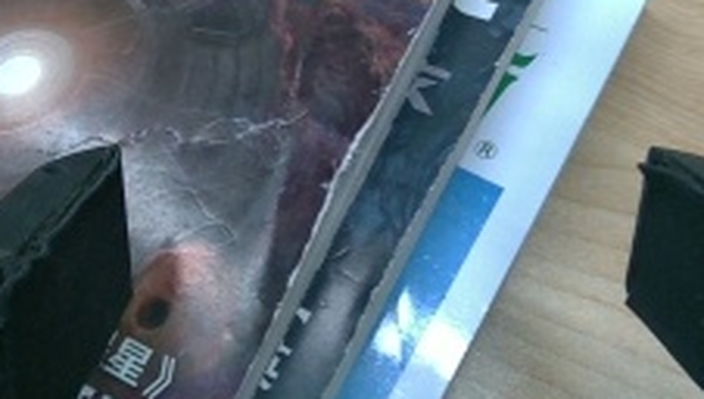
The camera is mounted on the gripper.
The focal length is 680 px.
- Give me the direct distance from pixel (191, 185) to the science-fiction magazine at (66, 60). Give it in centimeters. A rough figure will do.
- 4 cm
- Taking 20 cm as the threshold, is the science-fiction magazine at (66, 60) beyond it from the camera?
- No
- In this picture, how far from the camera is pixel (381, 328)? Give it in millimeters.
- 117 mm
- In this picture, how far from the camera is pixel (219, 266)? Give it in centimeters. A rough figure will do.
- 10 cm
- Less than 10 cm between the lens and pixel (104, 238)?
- Yes
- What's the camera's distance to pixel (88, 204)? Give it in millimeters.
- 77 mm
